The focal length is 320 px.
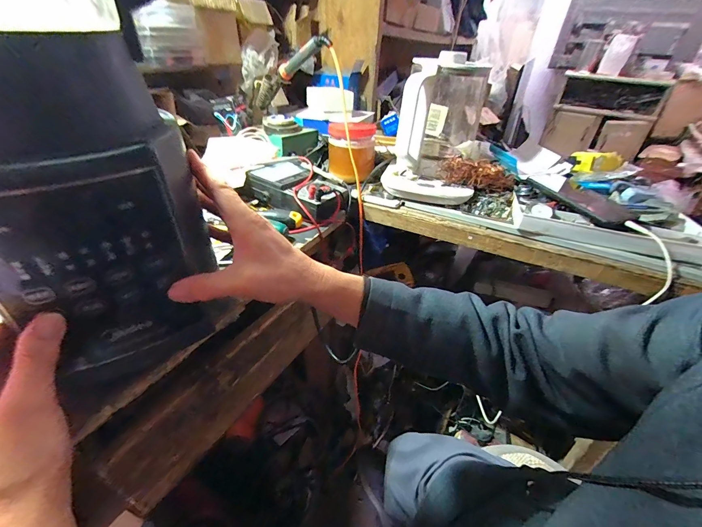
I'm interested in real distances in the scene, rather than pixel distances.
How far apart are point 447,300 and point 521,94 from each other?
8.179 feet

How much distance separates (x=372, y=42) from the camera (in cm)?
94.3

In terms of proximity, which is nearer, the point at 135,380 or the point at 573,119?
the point at 135,380

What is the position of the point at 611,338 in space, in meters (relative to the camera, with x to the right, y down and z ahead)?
(0.213, 0.061, 0.264)

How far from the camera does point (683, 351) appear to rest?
0.230 metres

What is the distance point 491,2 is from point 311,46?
174.8 cm

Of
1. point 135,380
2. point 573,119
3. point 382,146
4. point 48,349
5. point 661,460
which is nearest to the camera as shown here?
point 661,460

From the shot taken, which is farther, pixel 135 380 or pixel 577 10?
pixel 577 10

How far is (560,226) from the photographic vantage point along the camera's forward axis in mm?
483

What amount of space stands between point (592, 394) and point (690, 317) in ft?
0.301

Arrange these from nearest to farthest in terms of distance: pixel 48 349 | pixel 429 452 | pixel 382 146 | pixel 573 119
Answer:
pixel 48 349 → pixel 429 452 → pixel 382 146 → pixel 573 119

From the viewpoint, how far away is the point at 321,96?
2.781 feet

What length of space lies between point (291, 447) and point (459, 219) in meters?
0.707

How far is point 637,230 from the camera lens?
1.515 feet

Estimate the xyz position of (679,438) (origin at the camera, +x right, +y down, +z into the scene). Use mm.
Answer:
(201, 107, 198)

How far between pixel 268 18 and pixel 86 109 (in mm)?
787

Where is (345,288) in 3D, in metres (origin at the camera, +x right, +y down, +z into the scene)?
(-0.006, 0.025, 0.315)

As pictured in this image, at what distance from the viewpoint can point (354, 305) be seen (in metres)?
0.324

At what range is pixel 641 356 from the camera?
24.8 cm

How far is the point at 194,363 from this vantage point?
0.391 meters

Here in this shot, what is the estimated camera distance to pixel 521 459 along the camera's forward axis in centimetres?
56.0

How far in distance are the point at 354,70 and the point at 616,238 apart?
2.903 ft
